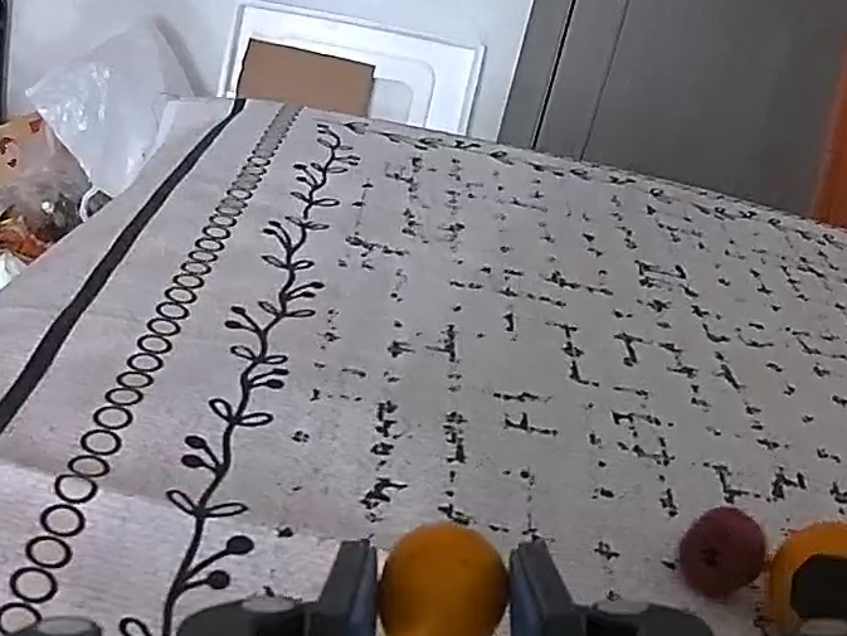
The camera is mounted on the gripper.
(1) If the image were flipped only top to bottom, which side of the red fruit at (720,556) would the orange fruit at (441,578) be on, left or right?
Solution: left
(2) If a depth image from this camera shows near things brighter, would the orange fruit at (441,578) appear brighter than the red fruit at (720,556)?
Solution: yes
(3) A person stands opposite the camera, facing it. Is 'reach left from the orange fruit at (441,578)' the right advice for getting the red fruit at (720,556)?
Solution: yes
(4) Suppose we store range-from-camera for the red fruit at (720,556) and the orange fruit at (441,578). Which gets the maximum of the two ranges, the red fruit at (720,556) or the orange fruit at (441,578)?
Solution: the red fruit
